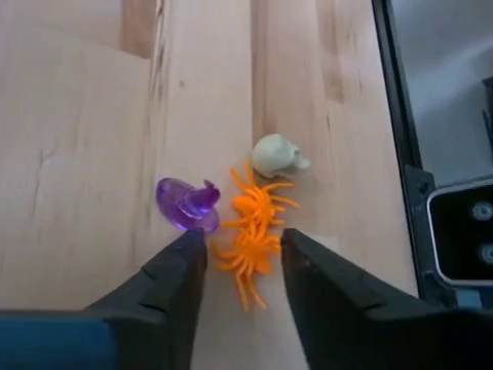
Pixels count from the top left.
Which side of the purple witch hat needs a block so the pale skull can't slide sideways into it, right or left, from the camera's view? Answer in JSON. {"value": "right"}
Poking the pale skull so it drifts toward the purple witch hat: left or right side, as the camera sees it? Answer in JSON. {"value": "right"}
